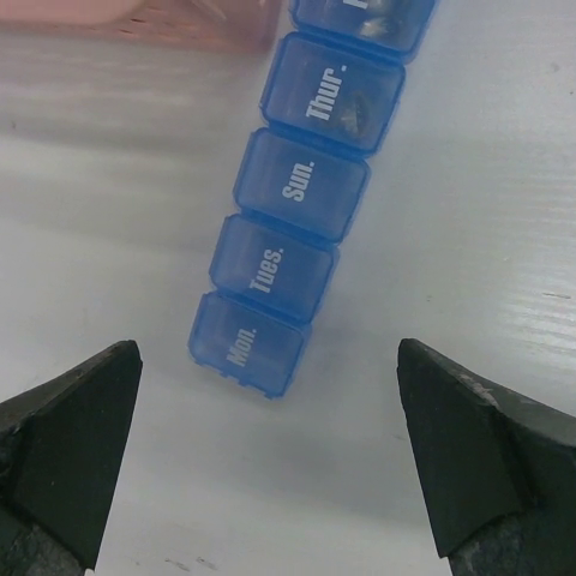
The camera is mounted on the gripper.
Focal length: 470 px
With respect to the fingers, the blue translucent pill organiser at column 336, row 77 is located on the right.
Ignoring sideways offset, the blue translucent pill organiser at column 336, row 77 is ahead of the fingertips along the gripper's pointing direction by 50 millimetres.
